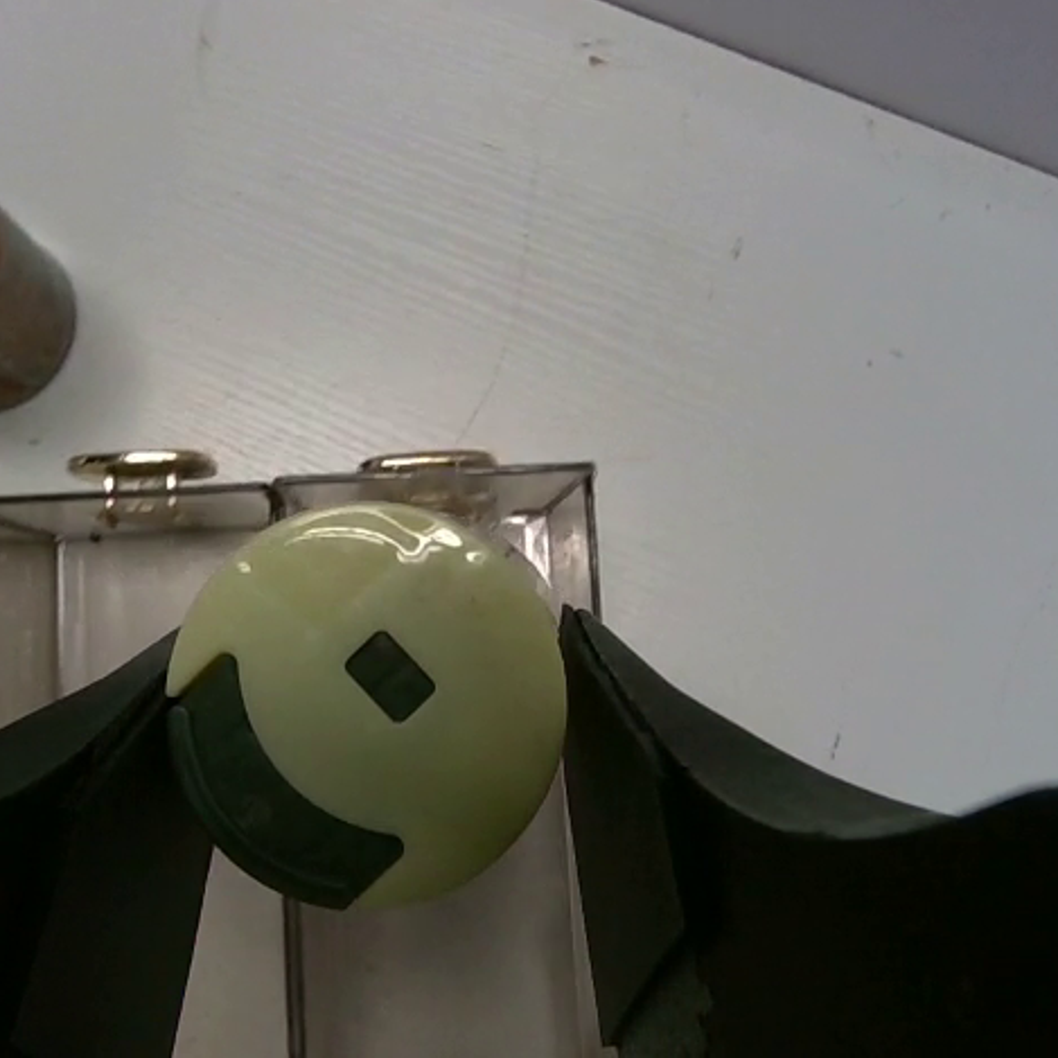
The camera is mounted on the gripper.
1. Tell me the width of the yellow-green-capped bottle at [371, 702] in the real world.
48 mm
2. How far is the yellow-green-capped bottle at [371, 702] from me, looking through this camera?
107 mm
